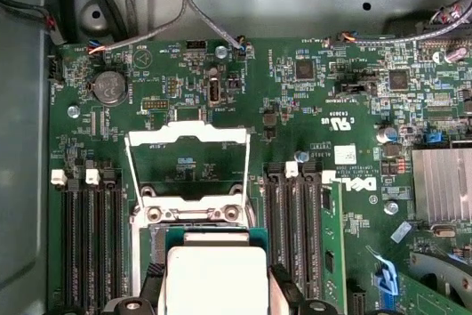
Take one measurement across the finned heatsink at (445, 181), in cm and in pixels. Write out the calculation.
Real size: about 4.1 cm
Edges: (444, 148), (447, 219)
Size in pixels = sqrt((447 - 444)^2 + (219 - 148)^2) = 71 px
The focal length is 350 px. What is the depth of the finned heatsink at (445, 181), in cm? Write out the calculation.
Depth = focal length * real size / size in pixels = 350 * 4.1 / 71 = 20.2 cm
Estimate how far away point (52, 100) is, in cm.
22.5
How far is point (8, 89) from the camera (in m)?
0.184
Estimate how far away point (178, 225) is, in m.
0.213
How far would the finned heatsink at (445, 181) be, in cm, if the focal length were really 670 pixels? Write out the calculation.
Depth = focal length * real size / size in pixels = 670 * 4.1 / 71 = 38.7 cm
